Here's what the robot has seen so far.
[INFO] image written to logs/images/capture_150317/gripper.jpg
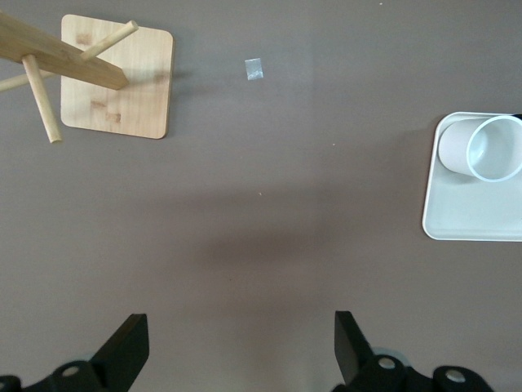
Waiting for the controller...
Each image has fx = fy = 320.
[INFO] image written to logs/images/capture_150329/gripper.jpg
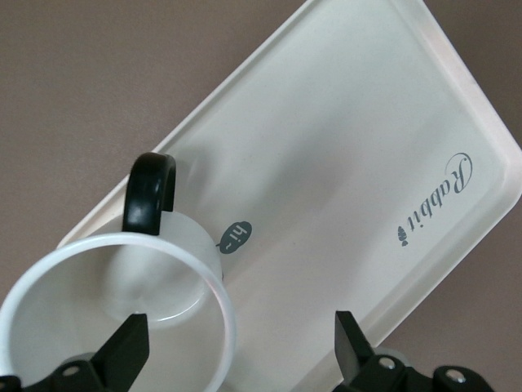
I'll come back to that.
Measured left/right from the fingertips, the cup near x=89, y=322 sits 9.3 centimetres left.
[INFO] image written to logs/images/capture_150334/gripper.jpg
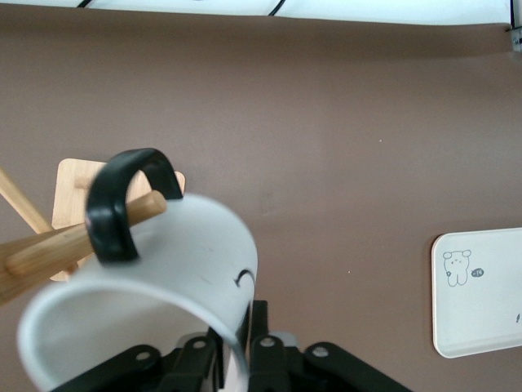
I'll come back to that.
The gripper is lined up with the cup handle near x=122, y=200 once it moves 3.6 centimetres left and 6.7 centimetres up.
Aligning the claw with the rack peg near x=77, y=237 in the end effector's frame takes 6.9 centimetres left and 4.8 centimetres up.
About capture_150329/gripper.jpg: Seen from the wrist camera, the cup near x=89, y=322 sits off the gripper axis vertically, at 1.3 centimetres down.
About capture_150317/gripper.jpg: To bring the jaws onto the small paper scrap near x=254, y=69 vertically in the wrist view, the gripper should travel 23.3 centimetres up.
